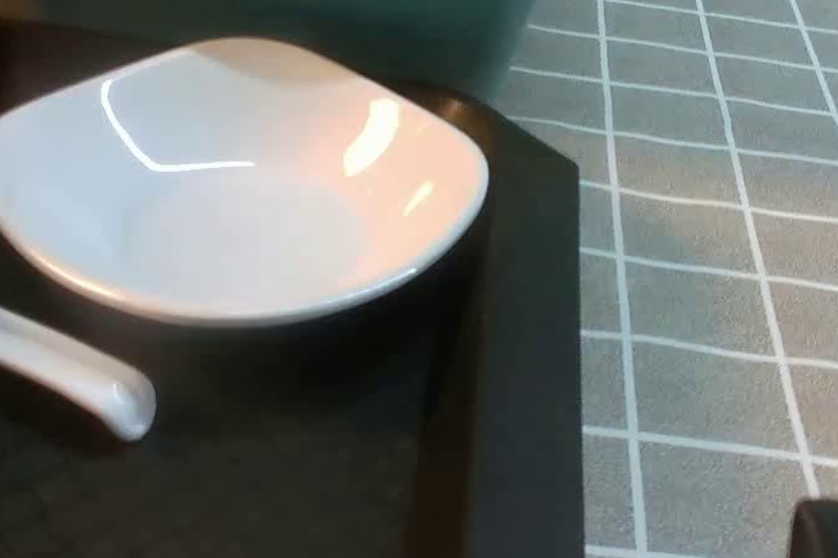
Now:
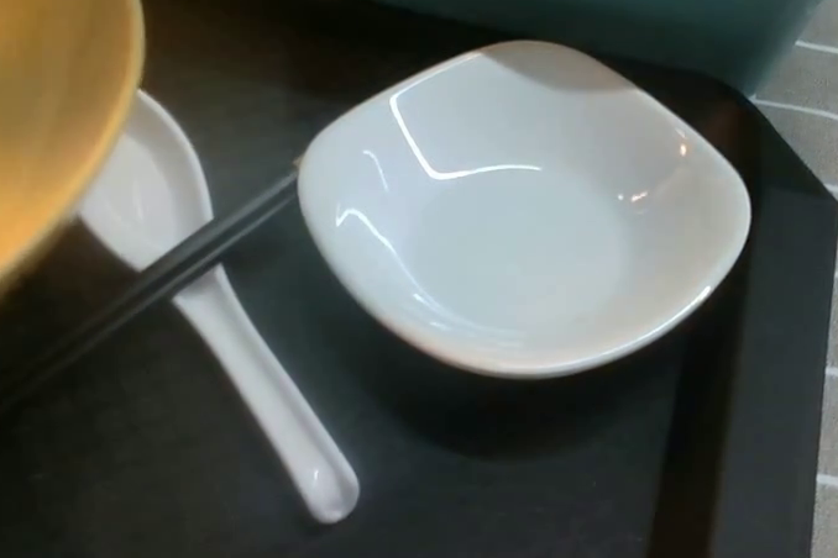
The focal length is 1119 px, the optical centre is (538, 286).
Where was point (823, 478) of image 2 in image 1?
[593, 429]
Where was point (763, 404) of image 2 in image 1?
[518, 334]
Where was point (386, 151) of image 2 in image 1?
[88, 141]
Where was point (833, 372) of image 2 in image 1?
[592, 334]
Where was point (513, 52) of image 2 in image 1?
[226, 49]
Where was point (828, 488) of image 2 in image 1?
[601, 438]
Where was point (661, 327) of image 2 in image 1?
[401, 276]
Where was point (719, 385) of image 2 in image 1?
[471, 327]
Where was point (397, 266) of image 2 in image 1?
[97, 252]
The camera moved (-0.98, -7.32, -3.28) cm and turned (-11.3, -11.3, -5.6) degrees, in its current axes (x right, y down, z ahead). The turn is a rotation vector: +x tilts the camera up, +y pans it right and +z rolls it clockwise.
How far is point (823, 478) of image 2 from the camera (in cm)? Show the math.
Same point in image 1: (593, 429)
Lens distortion: small
Corrected for the turn = (593, 429) rotated by (11.3, 11.3, 5.6) degrees = (815, 224)
Disparity in y = 224 - 478 = -254 px
Pixels from centre = 224 - 286 = -62 px
Depth = (focal length * move down - pixels from centre * move ahead) / disparity = (1119 * (-7.32) - (-62) * (-3.28)) / (-254) = (-8191.08 - 203.36) / (-254) = -8394.44 / (-254) = 33.0 cm
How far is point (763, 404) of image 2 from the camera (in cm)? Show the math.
Same point in image 1: (518, 334)
Lens distortion: small
Corrected for the turn = (518, 334) rotated by (11.3, 11.3, 5.6) degrees = (749, 119)
Disparity in y = 119 - 404 = -285 px
Pixels from centre = 119 - 286 = -167 px
Depth = (focal length * move down - pixels from centre * move ahead) / disparity = (1119 * (-7.32) - (-167) * (-3.28)) / (-285) = (-8191.08 - 547.76) / (-285) = -8738.84 / (-285) = 30.7 cm
